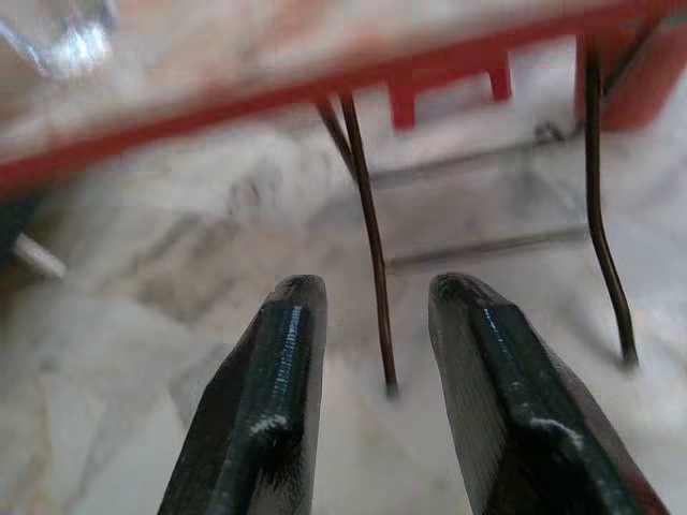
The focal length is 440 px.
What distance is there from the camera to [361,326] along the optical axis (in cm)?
90.5

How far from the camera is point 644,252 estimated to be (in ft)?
2.79

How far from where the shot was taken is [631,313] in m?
0.80

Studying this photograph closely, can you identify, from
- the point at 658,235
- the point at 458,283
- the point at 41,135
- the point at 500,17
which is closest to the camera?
the point at 458,283

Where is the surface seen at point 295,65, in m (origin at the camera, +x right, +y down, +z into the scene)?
(-0.021, -0.073, 0.169)

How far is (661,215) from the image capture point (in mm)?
882

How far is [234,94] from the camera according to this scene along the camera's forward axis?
0.17 metres

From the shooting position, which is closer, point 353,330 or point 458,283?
point 458,283

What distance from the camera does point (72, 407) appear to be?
3.180 feet

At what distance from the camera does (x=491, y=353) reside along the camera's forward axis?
0.07 m

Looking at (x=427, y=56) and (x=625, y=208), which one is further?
(x=625, y=208)

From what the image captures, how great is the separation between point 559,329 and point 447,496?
35.9cm

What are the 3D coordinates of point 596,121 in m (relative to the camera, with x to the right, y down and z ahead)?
(0.368, -0.198, 0.648)

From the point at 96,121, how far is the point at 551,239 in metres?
0.89

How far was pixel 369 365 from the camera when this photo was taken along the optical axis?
2.825ft

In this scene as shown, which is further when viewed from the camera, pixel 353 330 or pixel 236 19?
pixel 353 330

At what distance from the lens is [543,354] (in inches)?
2.53

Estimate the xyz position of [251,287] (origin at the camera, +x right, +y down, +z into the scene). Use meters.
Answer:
(-0.230, 0.076, 1.036)

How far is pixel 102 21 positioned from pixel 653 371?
34.71 inches

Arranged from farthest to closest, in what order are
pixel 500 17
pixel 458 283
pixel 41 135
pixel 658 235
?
pixel 658 235, pixel 41 135, pixel 500 17, pixel 458 283

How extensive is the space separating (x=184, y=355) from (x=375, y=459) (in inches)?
18.71

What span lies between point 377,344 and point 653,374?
47.8 cm

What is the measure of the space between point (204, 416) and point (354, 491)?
0.81 metres
